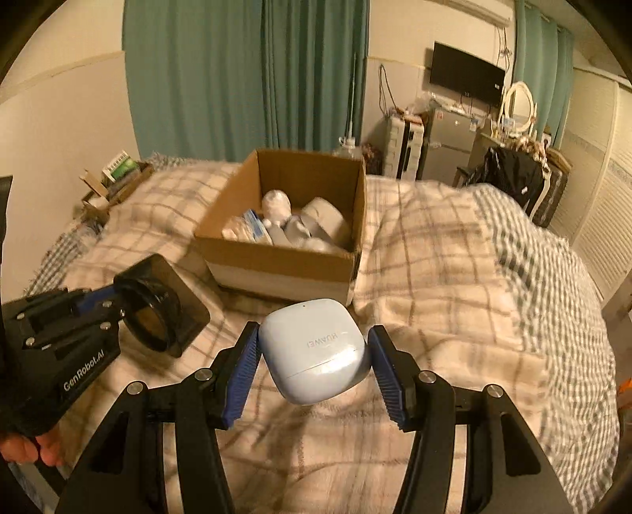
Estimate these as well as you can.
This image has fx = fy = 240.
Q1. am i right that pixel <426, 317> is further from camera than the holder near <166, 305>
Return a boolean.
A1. true

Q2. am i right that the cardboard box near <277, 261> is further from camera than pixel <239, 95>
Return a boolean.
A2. false

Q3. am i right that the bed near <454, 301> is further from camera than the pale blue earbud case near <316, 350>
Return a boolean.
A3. true

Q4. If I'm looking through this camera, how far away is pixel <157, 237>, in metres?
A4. That's 0.321 metres.

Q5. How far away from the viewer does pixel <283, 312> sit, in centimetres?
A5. Around 11.5 centimetres.

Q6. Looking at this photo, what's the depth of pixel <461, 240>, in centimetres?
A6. Depth: 31.0 centimetres.

